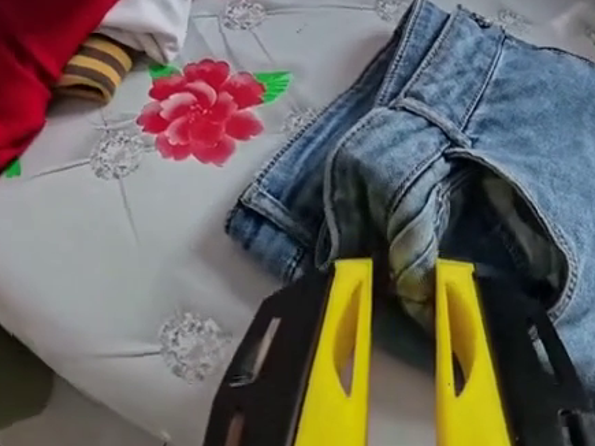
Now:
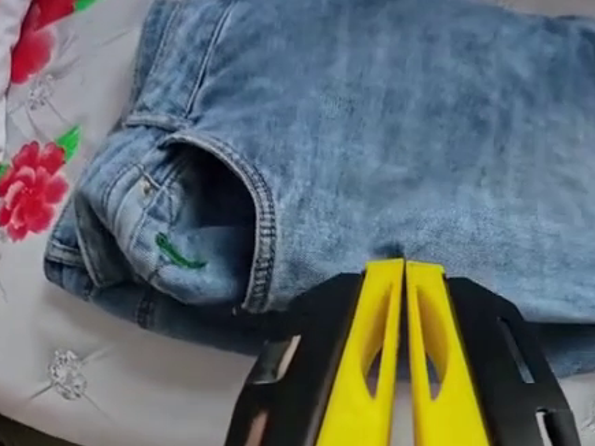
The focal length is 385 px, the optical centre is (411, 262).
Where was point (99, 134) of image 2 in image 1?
[317, 94]
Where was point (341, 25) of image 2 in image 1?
[587, 111]
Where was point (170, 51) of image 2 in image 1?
[446, 57]
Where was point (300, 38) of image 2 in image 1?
[563, 108]
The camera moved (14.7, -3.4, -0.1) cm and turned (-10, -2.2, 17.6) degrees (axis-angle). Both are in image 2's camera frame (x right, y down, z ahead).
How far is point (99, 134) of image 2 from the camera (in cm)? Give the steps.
In image 1: (317, 94)
Lens distortion: too large to triangulate
Depth ~ 23.2 cm
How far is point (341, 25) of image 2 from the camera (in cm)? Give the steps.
In image 1: (587, 111)
Lens distortion: too large to triangulate
Depth ~ 23.1 cm
